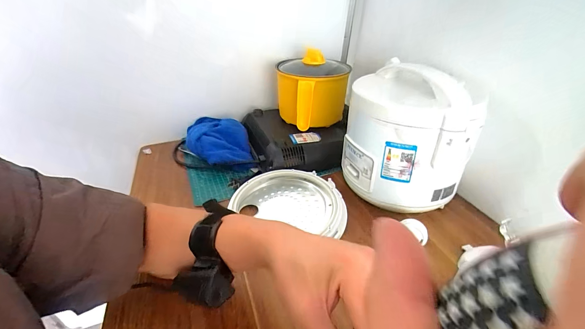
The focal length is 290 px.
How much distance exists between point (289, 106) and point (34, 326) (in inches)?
20.94

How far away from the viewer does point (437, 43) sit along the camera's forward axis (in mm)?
898

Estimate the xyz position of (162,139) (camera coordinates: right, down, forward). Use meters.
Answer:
(-0.327, -0.063, 0.717)

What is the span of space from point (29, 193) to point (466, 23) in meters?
1.06

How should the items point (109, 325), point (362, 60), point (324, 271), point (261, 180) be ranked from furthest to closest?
point (362, 60), point (261, 180), point (109, 325), point (324, 271)

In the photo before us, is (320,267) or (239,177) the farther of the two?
(239,177)

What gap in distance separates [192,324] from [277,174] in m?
0.28

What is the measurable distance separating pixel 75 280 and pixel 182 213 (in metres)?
0.12

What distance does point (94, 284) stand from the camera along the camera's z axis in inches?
11.54

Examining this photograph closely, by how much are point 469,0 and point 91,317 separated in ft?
5.34

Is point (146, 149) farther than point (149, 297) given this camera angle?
Yes

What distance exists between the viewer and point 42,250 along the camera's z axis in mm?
252

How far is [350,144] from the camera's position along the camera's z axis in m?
0.49

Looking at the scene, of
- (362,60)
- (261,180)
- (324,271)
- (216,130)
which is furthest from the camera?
(362,60)

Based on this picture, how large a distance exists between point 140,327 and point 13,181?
0.21 meters

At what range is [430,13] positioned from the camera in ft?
2.70

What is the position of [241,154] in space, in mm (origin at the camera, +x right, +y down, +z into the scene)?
(-112, -22, 624)

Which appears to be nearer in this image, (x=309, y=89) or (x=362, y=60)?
(x=309, y=89)

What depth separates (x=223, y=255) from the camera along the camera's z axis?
301mm

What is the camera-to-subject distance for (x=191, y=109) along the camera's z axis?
0.64m

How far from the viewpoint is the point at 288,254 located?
0.762ft

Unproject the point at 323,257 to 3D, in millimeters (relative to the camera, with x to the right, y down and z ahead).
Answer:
(24, 70, 216)

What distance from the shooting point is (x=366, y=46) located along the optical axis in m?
0.89
